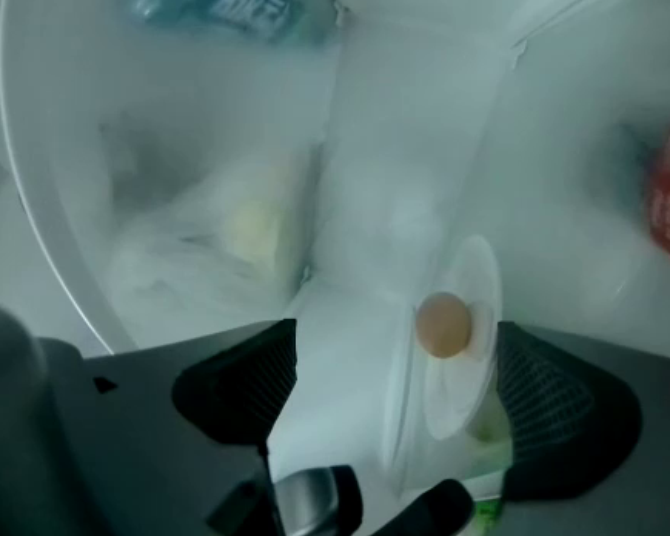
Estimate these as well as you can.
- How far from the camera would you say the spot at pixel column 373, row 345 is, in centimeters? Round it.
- 33 cm
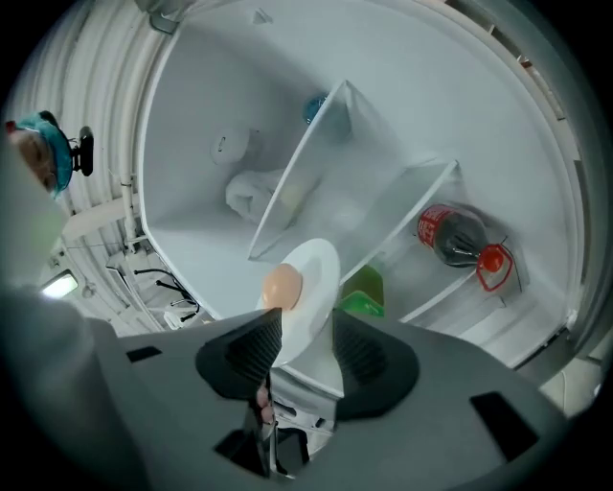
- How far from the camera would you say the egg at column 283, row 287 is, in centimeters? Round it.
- 13 cm
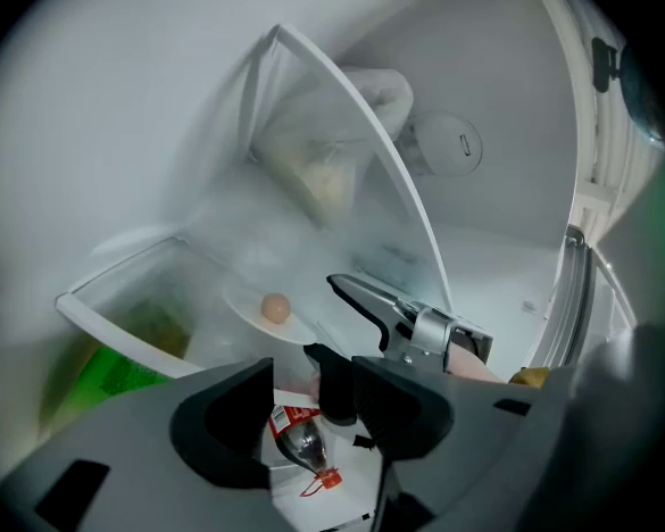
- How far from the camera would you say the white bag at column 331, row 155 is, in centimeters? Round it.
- 24 cm
